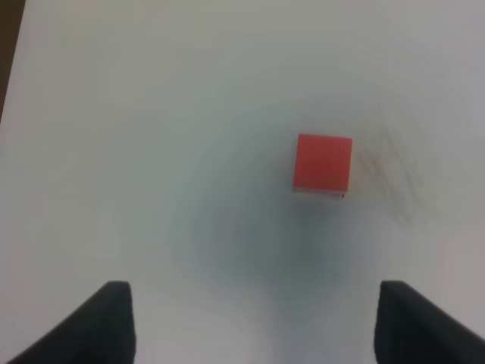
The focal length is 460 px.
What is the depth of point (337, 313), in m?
0.38
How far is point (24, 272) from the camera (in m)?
0.42
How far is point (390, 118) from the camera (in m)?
0.40
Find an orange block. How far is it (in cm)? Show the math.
Position in the image: (322, 166)
Opposite edges: (320, 192), (325, 136)
Span in pixels = sqrt((325 - 320)**2 + (192 - 136)**2) = 56 px
True span ~ 4.4 cm
Distance = focal length * true span / span in pixels = 460 * 4.4 / 56 = 36.1 cm
